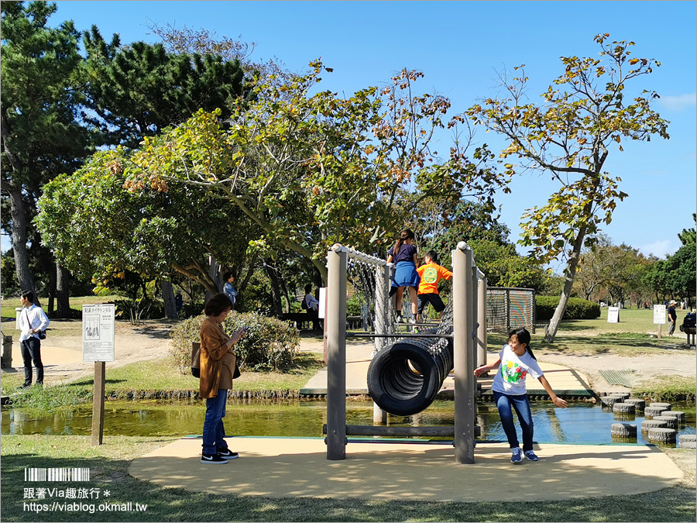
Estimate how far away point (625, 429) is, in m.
9.37
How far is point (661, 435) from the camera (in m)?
8.95
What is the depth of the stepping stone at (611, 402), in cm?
1194.5
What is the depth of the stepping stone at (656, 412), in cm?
1078.9
